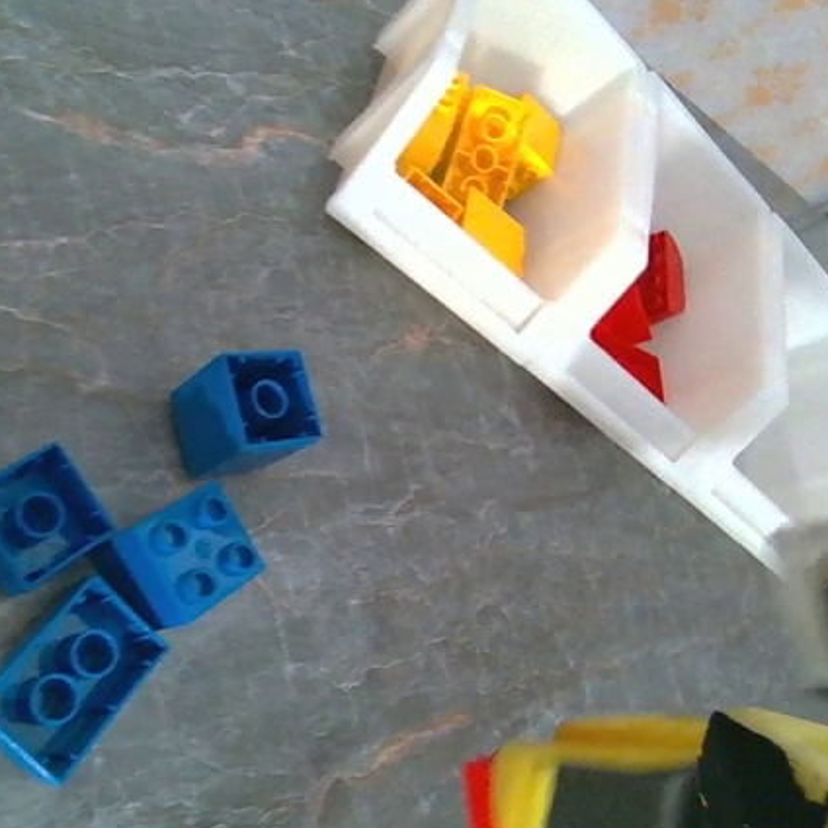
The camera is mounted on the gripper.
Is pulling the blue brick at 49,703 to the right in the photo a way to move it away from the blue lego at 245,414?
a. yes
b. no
b.
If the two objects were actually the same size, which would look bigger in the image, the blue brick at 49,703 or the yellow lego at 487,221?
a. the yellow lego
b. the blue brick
b.
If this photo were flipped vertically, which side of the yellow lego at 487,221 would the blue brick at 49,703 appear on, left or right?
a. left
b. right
a.
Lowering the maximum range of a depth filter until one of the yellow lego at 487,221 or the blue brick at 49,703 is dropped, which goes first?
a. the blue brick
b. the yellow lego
b.
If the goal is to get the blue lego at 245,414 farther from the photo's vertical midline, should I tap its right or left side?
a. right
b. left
a.
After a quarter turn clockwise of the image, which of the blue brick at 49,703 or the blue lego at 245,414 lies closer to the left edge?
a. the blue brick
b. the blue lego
a.
